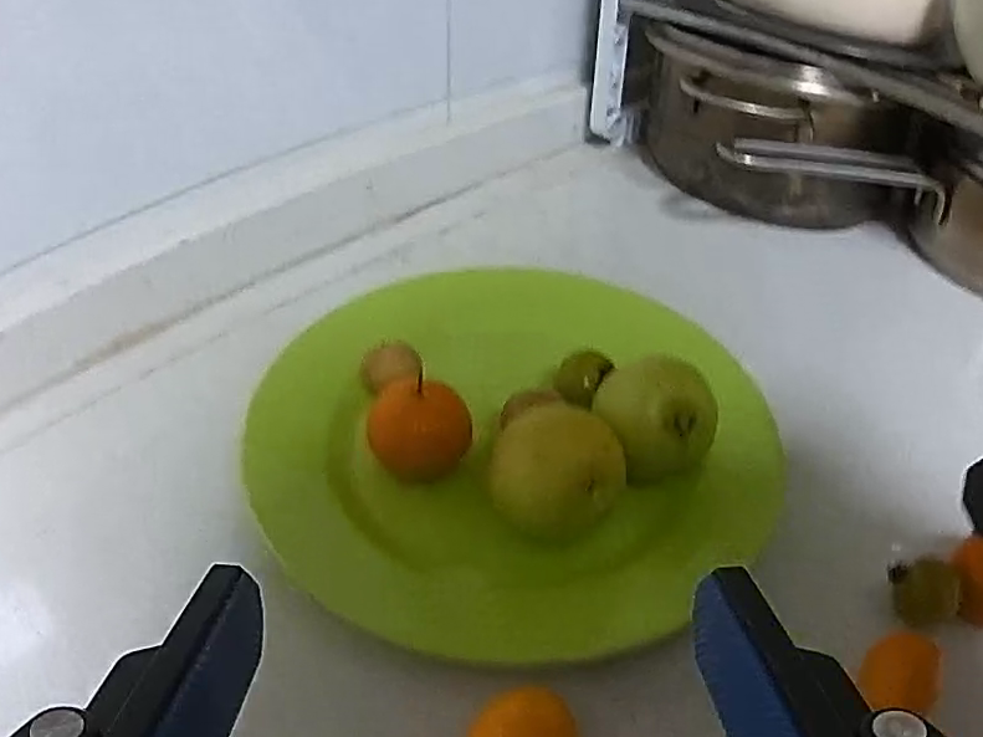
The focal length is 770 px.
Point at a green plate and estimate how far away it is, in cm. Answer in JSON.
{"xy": [288, 482], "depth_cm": 28.4}
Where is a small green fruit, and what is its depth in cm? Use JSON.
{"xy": [928, 590], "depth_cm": 23.9}
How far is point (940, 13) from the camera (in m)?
0.385
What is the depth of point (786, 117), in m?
0.414
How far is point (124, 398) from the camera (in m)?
0.345
